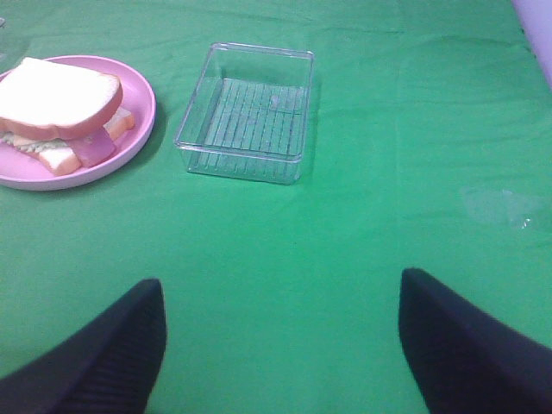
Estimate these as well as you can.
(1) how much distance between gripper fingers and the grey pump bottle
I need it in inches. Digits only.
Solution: no grey pump bottle in view
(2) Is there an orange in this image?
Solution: no
